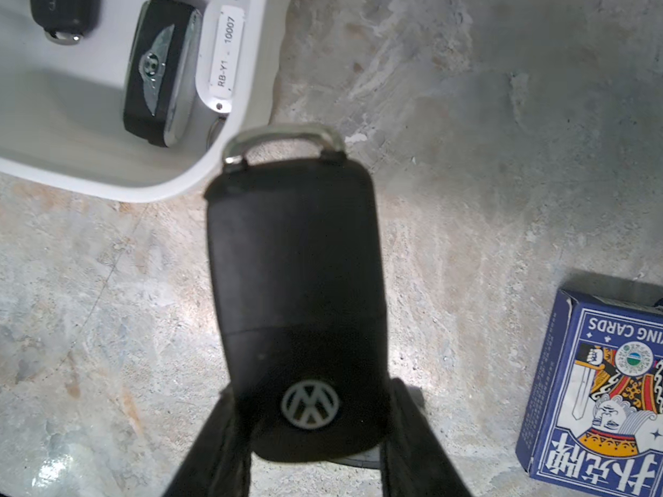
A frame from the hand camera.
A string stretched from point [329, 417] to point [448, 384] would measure 14.4 centimetres.
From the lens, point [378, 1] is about 18.8 centimetres away.
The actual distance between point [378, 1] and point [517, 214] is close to 12.6 centimetres.
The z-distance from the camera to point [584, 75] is 18.6 centimetres.
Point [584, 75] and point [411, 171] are 9.4 centimetres apart.
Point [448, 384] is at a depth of 20.5 centimetres.
